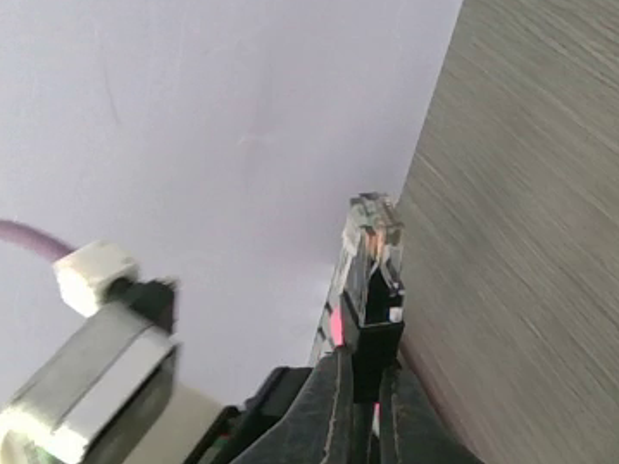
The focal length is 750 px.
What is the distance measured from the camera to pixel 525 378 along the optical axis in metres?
0.422

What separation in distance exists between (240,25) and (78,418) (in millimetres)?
428

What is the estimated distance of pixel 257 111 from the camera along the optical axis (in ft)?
2.014

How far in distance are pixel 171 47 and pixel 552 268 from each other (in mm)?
326

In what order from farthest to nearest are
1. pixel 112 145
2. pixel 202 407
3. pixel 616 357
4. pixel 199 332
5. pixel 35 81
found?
pixel 199 332, pixel 112 145, pixel 35 81, pixel 616 357, pixel 202 407

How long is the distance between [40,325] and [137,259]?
3.91 inches

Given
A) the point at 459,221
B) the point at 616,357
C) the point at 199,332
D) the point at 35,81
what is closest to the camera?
the point at 616,357

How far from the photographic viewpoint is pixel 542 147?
42.8 centimetres

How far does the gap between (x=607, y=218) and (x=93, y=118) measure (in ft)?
1.269

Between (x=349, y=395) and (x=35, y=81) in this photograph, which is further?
(x=35, y=81)

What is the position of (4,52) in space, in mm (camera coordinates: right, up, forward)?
(-208, 122, 545)

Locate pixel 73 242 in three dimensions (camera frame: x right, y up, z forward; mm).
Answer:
(-191, -10, 631)

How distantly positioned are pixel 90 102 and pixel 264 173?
148mm

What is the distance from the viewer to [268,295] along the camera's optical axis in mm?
712

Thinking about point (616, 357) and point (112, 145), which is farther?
point (112, 145)

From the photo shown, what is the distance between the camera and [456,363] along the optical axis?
19.54 inches

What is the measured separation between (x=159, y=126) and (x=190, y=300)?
170 millimetres

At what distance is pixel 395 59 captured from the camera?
24.41 inches

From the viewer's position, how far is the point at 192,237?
0.658 m

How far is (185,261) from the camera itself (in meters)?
0.669

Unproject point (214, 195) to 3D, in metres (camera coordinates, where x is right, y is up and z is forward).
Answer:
(-0.078, 0.029, 0.643)

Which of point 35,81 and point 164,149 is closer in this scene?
point 35,81

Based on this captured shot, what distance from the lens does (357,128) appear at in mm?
644
